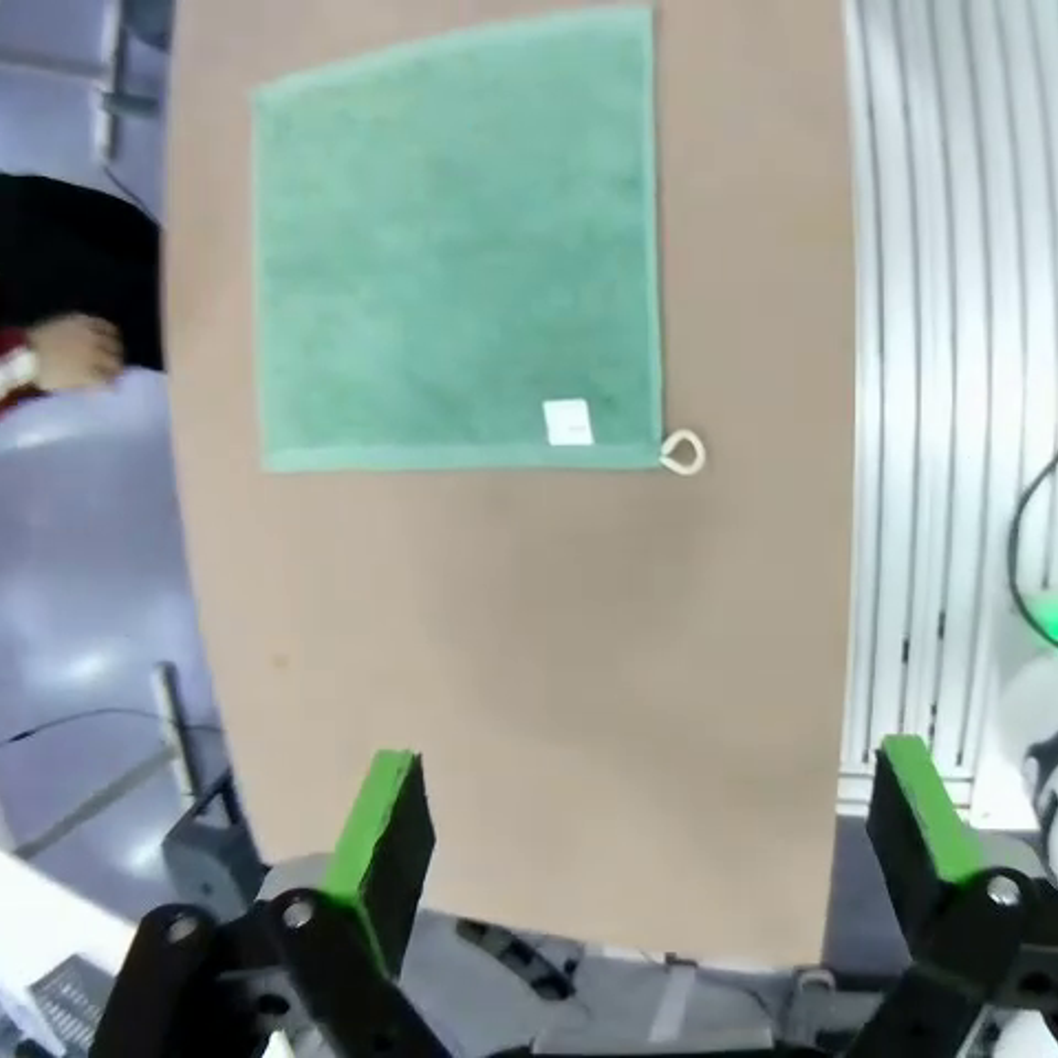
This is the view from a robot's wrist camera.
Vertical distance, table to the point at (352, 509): 0 mm
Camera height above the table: 530 mm
